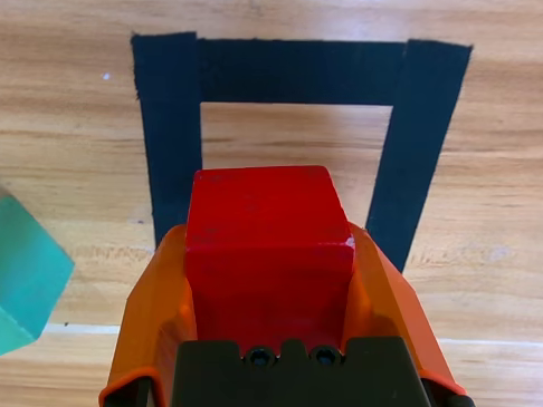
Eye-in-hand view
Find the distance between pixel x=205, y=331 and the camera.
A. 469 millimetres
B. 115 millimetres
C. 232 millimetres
B
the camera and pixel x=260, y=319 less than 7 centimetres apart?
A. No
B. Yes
A
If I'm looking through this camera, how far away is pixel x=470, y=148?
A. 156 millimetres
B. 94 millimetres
A
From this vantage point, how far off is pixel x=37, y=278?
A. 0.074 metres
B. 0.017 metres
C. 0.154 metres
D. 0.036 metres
C
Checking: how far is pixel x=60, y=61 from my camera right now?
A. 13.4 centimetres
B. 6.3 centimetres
A
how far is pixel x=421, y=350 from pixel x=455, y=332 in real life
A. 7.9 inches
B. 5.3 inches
B
